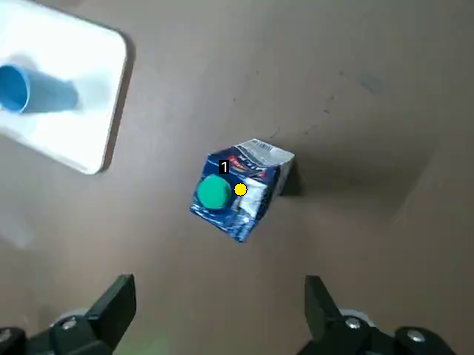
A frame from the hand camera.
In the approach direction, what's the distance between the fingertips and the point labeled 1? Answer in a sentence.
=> I'd say 12.9 centimetres.
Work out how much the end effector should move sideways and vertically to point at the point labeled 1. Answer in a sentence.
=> Move 1.0 centimetres right and 2.9 centimetres up.
